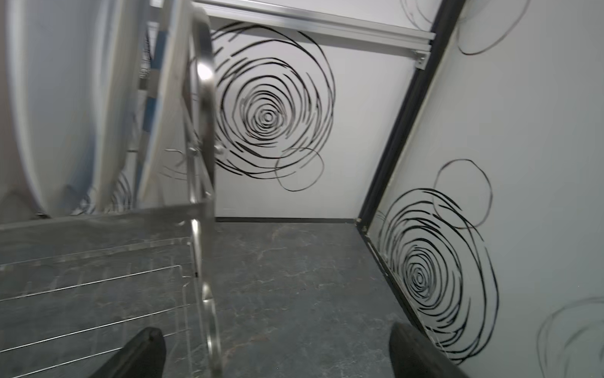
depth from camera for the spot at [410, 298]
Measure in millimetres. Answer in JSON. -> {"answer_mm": 591}
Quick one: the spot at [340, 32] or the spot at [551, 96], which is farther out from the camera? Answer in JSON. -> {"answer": "spot at [340, 32]"}
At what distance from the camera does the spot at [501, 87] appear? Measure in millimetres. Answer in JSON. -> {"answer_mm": 430}
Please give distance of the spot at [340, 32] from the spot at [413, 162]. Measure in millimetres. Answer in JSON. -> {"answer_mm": 303}
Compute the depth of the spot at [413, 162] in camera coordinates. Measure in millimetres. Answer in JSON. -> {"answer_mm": 602}
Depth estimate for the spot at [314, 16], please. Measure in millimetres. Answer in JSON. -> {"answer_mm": 457}
